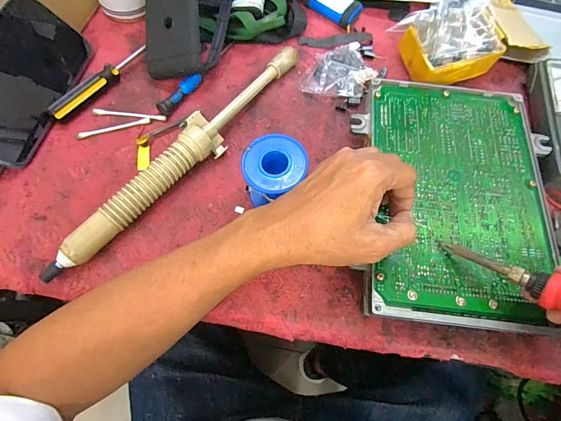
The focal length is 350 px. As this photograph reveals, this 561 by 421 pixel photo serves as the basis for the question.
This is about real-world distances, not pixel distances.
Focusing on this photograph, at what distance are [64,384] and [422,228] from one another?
0.30 meters

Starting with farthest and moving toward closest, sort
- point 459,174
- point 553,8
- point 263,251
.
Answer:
point 553,8 > point 459,174 > point 263,251

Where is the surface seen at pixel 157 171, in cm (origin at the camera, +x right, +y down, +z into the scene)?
(-11.1, -3.5, 31.0)

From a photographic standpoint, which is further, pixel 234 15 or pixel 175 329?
pixel 234 15

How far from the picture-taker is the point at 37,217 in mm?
297

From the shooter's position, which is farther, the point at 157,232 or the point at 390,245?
the point at 157,232

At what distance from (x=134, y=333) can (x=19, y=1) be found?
13.19 inches

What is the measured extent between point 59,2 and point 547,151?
544 mm

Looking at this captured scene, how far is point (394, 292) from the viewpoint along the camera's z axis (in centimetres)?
28.0

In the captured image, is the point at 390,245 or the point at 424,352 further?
the point at 424,352

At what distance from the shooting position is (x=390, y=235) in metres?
0.24

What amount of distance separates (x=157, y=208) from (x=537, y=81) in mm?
427

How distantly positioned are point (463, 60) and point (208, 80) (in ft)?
0.92

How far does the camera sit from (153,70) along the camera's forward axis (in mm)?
368

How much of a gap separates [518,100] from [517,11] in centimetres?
16.0

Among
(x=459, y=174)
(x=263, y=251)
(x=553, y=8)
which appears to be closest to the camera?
(x=263, y=251)

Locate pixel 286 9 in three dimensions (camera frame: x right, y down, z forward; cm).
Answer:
(0.7, -23.8, 40.9)

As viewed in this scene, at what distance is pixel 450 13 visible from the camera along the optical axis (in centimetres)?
37.6

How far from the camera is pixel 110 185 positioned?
1.069ft

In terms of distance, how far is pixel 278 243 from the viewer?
0.24 m

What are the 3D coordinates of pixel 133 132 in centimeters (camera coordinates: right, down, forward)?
(-14.9, -7.9, 34.9)

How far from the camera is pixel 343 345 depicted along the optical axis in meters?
0.29

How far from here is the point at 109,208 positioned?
289 mm
